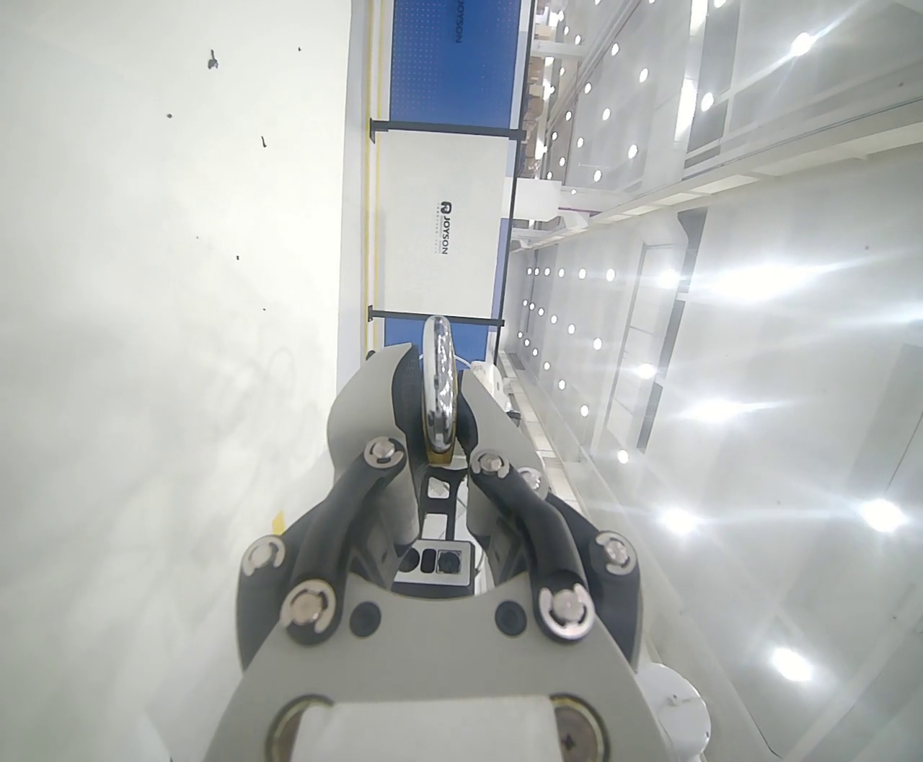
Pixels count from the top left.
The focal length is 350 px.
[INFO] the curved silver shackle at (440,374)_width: 1.1 cm.
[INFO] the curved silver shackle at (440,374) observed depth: 10.7 cm.
